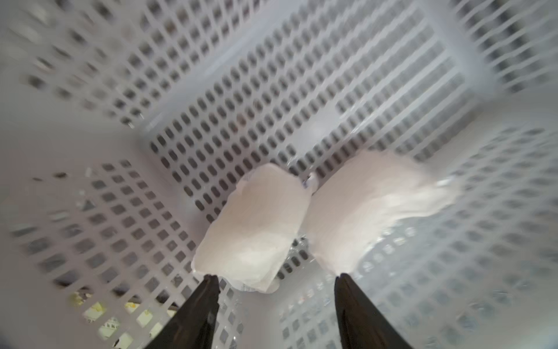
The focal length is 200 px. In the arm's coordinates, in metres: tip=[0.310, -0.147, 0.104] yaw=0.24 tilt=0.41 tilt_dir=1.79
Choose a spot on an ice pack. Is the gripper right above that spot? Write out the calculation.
Ice pack: at (253, 223)
Where the gripper would land: (276, 243)
Offset right in the picture ≈ -0.016 m
Offset up in the picture ≈ 0.014 m
Picture right, in the arm's axes = (cos(yaw), sin(yaw)) = (cos(0.24), sin(0.24)) = (0.971, 0.238)
Picture up, in the arm's axes = (-sin(yaw), cos(yaw)) = (-0.238, 0.971)
Move = offset right × picture right + offset up × picture up = -0.016 × (0.971, 0.238) + 0.014 × (-0.238, 0.971) = (-0.019, 0.010) m
Target = tip + move = (0.310, -0.147) + (-0.019, 0.010) = (0.291, -0.137) m
Distance to move = √((-0.019)² + 0.010²) = 0.021 m
Lined up (within 0.02 m)? 0.021 ≥ 0.02, so no
